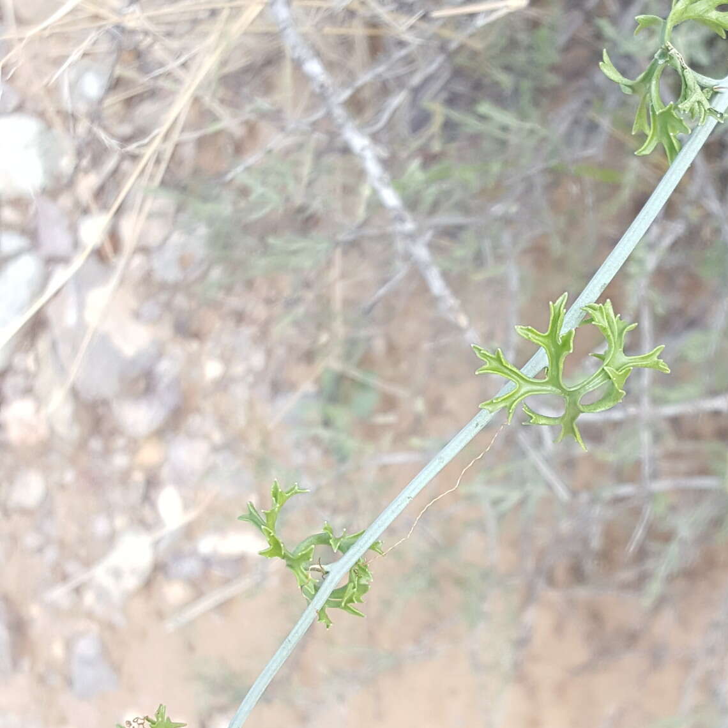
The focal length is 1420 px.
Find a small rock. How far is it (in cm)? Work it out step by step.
Pixel: (110, 338)
Edge pixels: (76, 275), (122, 391)
Size in pixels = sqrt((122 - 76)^2 + (391 - 275)^2) = 125 px
Real size: about 5.5 cm
Distance = focal length * real size / size in pixels = 1420 * 5.5 / 125 = 62.5 cm
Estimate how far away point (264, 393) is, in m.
0.635
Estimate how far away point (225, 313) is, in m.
0.626
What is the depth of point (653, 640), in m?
0.680
